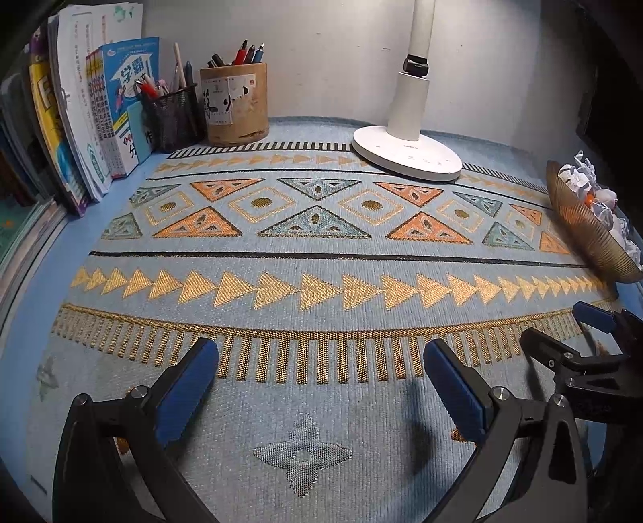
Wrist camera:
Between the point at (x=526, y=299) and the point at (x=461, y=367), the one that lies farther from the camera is the point at (x=526, y=299).
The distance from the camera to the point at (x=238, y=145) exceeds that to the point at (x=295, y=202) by 3.4 inches.
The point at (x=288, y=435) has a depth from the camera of 3.9 inches.
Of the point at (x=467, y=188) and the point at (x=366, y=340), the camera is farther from the point at (x=467, y=188).
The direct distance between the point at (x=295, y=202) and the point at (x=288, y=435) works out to 7.2 inches.
